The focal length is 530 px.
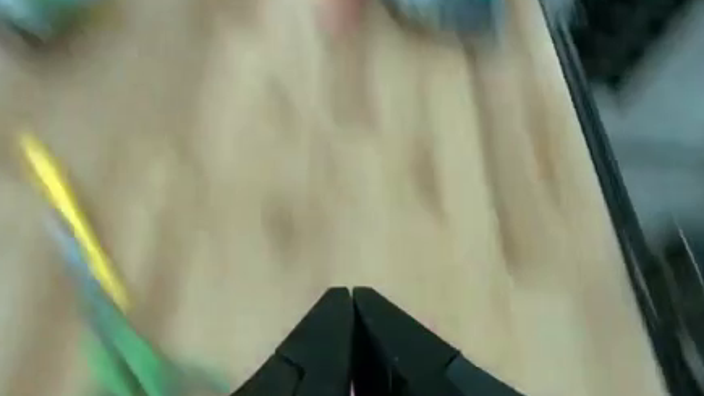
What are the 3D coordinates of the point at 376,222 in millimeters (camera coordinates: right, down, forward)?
(17, 18, 383)

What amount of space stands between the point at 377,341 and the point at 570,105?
47.2 cm

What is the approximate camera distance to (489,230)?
0.396 metres

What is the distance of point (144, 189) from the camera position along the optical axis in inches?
14.32

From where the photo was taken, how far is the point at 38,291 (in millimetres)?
306

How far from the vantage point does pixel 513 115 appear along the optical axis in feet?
1.564

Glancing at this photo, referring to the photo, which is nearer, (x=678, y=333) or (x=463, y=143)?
(x=678, y=333)

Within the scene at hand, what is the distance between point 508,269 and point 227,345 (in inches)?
7.97

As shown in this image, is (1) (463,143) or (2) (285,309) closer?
(2) (285,309)

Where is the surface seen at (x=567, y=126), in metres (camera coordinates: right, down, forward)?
(0.188, -0.062, 0.479)

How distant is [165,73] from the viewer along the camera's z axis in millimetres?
435

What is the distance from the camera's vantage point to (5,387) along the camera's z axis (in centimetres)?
27.1

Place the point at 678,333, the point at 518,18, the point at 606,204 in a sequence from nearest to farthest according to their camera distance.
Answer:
the point at 678,333
the point at 606,204
the point at 518,18

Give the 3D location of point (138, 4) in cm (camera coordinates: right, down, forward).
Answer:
(-20.0, -18.1, 48.1)

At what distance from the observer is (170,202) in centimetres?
36.1

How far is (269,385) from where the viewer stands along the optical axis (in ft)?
0.207

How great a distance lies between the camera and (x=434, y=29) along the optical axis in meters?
0.531

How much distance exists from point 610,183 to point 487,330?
183 millimetres

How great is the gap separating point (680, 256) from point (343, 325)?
0.353 metres

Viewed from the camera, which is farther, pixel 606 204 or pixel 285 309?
pixel 606 204

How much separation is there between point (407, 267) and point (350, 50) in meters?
0.227

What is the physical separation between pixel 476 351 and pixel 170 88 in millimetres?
310

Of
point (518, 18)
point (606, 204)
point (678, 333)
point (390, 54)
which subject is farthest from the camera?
point (518, 18)
